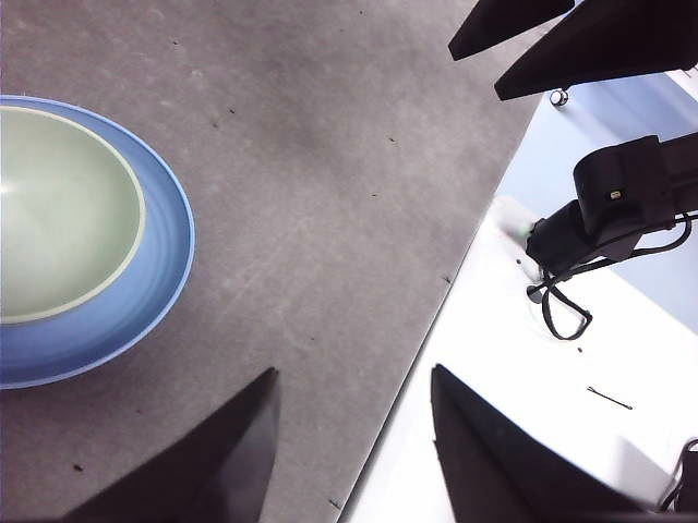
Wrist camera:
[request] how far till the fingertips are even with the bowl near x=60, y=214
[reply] 19.1 cm
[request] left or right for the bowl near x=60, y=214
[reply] Left
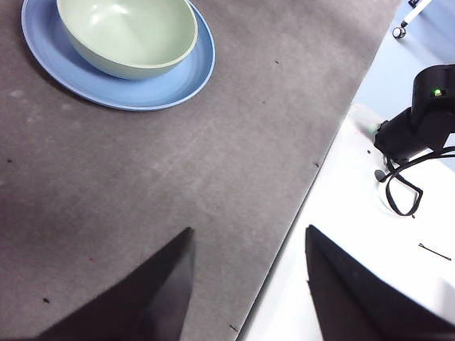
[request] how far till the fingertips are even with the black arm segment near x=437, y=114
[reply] 29.8 cm
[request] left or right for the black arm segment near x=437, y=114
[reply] Right
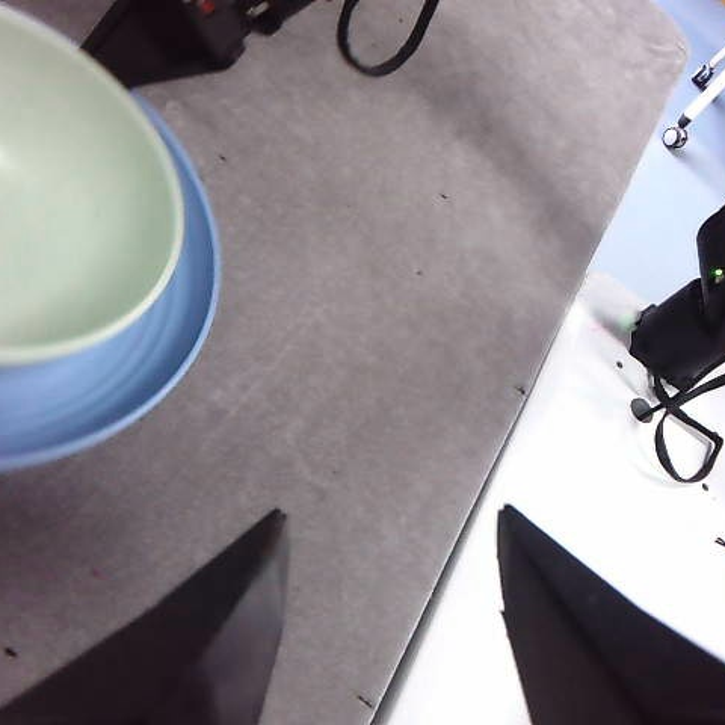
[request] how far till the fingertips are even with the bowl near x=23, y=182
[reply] 19.1 cm
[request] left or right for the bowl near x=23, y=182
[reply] Left
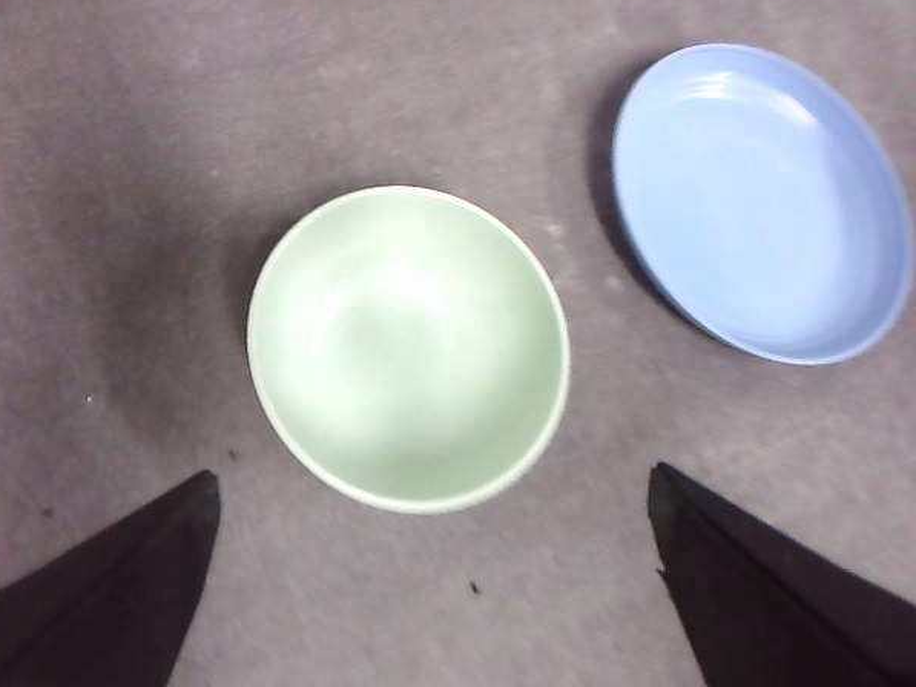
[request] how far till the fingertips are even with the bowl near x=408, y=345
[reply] 20.1 cm
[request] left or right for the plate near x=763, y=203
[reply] Right
